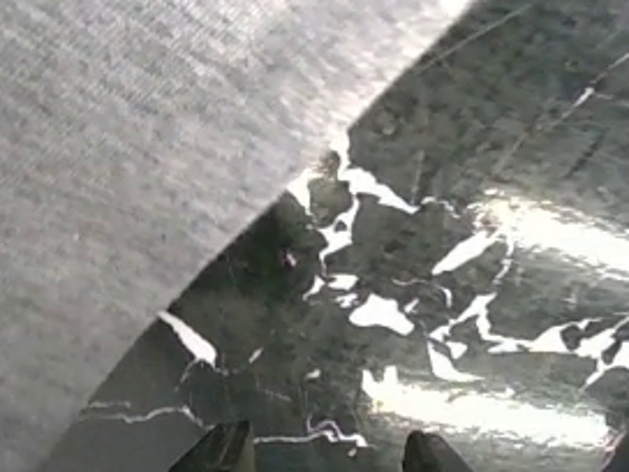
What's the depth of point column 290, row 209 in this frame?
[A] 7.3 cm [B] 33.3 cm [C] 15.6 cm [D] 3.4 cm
C
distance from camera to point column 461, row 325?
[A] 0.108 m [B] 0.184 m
B
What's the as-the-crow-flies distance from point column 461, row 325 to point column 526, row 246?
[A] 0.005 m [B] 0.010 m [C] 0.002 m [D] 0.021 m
D
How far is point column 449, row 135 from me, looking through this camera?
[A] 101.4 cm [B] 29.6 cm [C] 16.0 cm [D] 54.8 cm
C
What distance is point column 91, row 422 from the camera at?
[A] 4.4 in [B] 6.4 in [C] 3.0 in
B
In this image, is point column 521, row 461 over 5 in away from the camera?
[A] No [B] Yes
B
